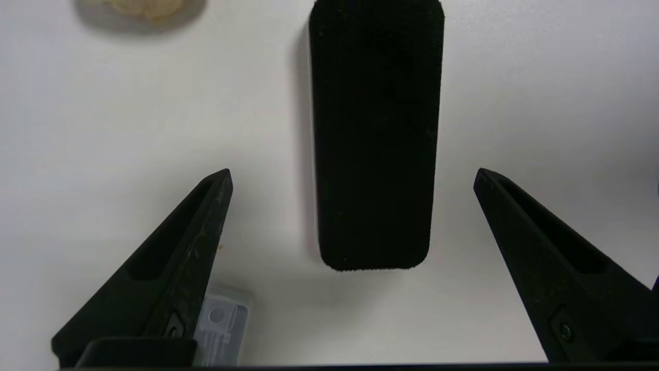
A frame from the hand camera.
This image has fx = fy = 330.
**So which is further, the point at [221, 330] or the point at [376, 129]?**
The point at [221, 330].

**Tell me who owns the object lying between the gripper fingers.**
I can't tell who owns it from the photo.

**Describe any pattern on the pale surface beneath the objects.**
Plain, with no obvious pattern

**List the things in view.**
A black rectangular object, part of a clear or grey plastic item, part of a pale yellowish object and two black gripper fingers are in view on a whitish surface.

**i need the depth for the surface at [188, 131]
Round it.**
0.18 m.

**Say the depth of the surface at [432, 126]. Round it.**
0.15 m.

